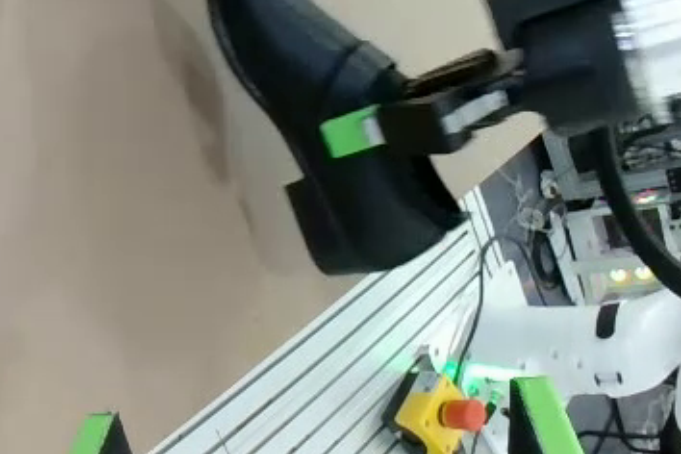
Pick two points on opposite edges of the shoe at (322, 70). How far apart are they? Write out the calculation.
Real span ≈ 8.1 cm
Opposite edges: (257, 99), (373, 48)
Span in the image = sqrt((373 - 257)^2 + (99 - 48)^2) = 127 px
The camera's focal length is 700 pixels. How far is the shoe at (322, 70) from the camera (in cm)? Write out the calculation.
Depth = focal length * real span / span in the image = 700 * 8.1 / 127 = 44.6 cm
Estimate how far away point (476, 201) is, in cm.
96.7
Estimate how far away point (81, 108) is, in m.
0.423
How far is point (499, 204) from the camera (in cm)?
250.9
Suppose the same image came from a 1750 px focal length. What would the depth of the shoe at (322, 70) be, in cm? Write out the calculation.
Depth = focal length * real span / span in the image = 1750 * 8.1 / 127 = 111.6 cm
